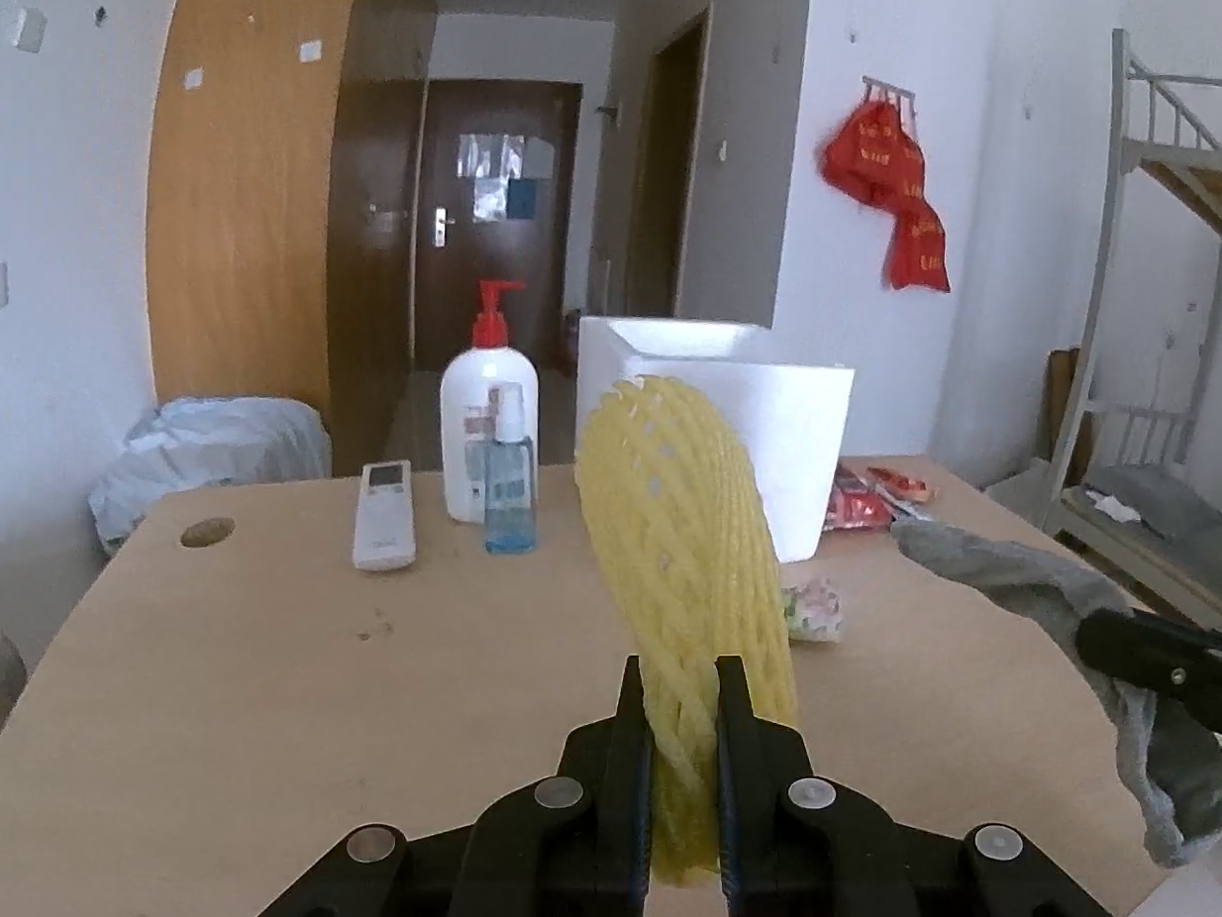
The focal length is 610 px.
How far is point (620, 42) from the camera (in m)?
3.015
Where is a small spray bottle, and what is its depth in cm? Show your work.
Pixel: (508, 456)
Edge pixels: (509, 382), (509, 554)
Size in pixels = 554 - 382 = 172 px
Actual size ≈ 13.1 cm
Distance from the camera = focal length × actual size / size in pixels = 610 × 13.1 / 172 = 46.5 cm
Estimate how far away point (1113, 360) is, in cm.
195.5
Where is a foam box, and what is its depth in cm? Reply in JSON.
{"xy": [783, 402], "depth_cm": 41.5}
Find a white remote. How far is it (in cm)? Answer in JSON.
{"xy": [381, 545], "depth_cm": 41.5}
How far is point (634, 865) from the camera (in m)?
0.069
